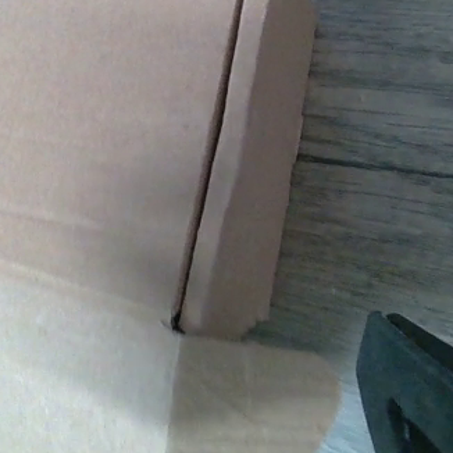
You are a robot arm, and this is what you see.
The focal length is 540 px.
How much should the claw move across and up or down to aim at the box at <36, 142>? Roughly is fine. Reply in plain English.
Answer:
0.03m left and 0.01m up, roughly.
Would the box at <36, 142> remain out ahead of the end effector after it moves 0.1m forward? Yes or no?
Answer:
no
